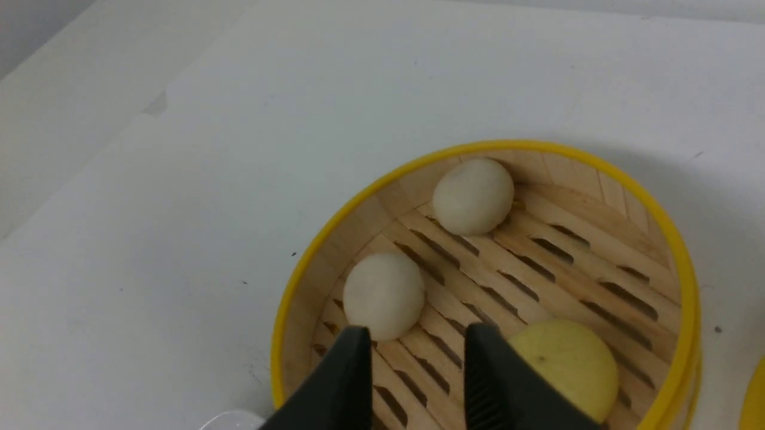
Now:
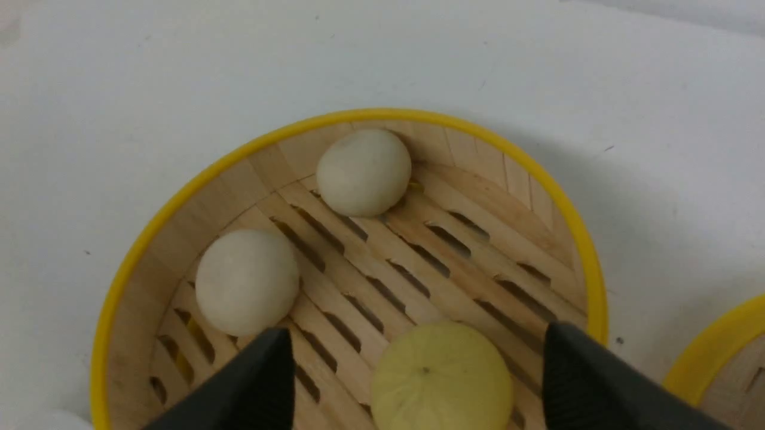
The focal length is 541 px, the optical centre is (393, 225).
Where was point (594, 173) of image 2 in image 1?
[688, 179]
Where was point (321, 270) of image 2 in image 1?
[442, 283]
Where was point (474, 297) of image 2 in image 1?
[579, 298]
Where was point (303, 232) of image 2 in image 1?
[423, 251]
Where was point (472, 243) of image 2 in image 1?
[574, 251]
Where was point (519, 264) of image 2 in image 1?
[619, 267]
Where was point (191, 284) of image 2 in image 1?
[336, 301]
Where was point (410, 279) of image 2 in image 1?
[520, 287]
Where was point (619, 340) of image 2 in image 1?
[717, 329]
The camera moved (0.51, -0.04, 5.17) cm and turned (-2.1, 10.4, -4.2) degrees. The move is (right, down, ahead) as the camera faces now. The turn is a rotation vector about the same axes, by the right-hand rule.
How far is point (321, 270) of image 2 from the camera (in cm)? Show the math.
Same point in image 1: (442, 283)
Lens distortion: small
With the camera's turn undone = (442, 283) rotated by (2.1, -10.4, 4.2) degrees = (340, 263)
Disparity in x = 340 − 321 = 19 px
Pixels from centre = 340 − 393 = -53 px
Depth = (focal length × move right − pixels from centre × move ahead) / disparity = (541 × 0.51 − (-53) × 5.17) / 19 = (275.91 − (-274.01)) / 19 = 549.92 / 19 = 28.9 cm
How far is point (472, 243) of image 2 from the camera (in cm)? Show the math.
Same point in image 1: (574, 251)
Lens distortion: small
With the camera's turn undone = (574, 251) rotated by (2.1, -10.4, 4.2) degrees = (468, 240)
Disparity in x = 468 − 472 = -4 px, too small to triangulate
Depth by eye ≈ 28.1 cm
